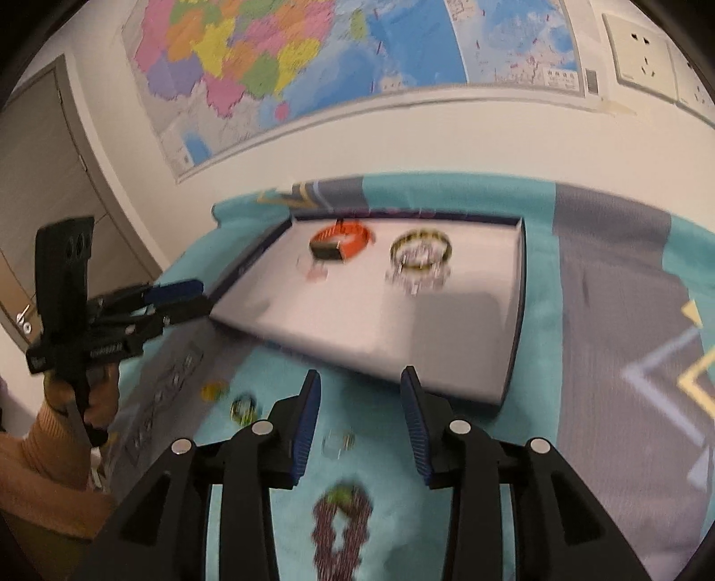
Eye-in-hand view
Input: Is the spot at (x=459, y=365) more than 8 cm from where the picture was taken? (Y/N)
Output: Y.
Input: Can you tell how far the spot at (x=277, y=118) is from the camera, in cm? Just the number.
Output: 34.6
Input: Does the camera see the spot at (x=241, y=438) from a shorter distance than the spot at (x=361, y=253)? (Y/N)
Output: Y.
Input: What's the spatial distance between the spot at (x=277, y=118) and the spot at (x=573, y=244), in cm? Just the number.
Output: 44.5
